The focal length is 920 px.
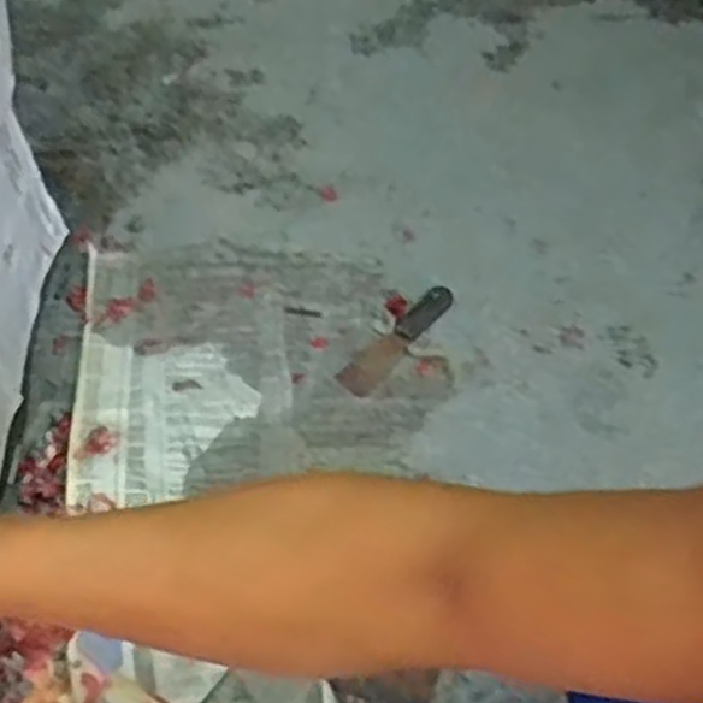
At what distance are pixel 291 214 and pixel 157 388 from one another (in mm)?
358

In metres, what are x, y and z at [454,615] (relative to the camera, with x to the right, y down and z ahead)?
(0.043, 0.111, 0.388)

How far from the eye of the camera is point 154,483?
1.031 meters

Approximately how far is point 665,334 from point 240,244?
58.4cm

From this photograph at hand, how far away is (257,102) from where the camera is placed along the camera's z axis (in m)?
1.520

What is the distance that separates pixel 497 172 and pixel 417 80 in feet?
0.968

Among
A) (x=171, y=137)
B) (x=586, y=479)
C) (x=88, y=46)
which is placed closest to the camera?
(x=586, y=479)

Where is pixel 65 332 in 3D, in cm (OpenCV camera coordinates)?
(-36.1, -2.4, 118.5)

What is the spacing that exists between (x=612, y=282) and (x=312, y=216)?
0.431 m

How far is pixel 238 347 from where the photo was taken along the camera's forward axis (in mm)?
1166

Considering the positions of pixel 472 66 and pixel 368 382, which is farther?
pixel 472 66

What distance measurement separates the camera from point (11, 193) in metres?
1.070

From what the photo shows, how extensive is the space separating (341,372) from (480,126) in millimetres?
588

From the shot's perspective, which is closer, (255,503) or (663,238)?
(255,503)

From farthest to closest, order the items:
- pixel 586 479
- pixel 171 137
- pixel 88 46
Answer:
pixel 88 46
pixel 171 137
pixel 586 479

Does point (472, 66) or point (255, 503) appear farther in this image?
point (472, 66)

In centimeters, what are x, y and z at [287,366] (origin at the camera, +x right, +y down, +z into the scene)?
(-7.9, 1.9, 114.7)

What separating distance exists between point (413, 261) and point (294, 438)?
0.325m

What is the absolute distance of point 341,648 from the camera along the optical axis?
40.1cm

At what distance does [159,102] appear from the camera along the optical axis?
59.90 inches

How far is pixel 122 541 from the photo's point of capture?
1.328ft

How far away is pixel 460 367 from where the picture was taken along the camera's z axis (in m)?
1.151

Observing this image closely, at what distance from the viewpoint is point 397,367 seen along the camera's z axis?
1.143 metres
